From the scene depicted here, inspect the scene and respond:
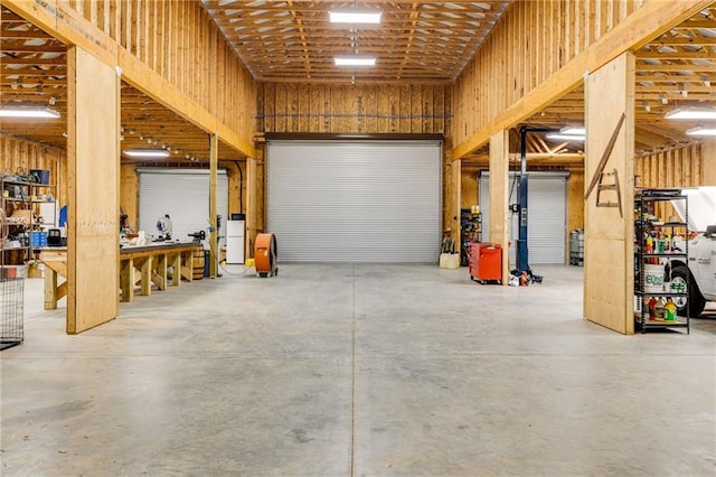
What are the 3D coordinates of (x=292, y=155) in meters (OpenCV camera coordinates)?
(-2.37, -3.02, 16.97)

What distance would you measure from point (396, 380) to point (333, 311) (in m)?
3.40

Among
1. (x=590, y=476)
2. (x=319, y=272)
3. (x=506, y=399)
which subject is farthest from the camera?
(x=319, y=272)

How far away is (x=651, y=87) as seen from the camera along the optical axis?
9.66 m

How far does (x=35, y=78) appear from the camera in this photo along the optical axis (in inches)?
361

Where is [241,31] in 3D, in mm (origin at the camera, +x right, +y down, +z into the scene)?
(-3101, -5474, 12438)

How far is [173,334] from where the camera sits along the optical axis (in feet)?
18.6

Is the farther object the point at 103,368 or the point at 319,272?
the point at 319,272

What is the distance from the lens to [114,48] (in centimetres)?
673

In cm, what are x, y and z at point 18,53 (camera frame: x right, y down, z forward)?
(-577, -314, 796)

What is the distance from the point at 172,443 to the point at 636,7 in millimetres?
6721

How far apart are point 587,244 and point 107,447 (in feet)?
21.0

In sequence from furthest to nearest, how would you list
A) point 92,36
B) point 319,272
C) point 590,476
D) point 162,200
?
point 162,200
point 319,272
point 92,36
point 590,476

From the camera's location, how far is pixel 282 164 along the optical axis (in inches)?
667

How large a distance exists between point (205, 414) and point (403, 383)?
1566 mm

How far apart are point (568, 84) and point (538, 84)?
1.45 metres

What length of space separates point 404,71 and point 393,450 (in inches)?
585

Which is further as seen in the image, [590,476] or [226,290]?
[226,290]

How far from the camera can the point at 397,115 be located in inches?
674

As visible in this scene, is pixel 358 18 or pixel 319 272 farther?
pixel 319 272

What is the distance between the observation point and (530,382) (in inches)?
153

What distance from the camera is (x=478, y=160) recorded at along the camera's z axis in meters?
17.2

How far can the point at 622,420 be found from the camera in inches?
123
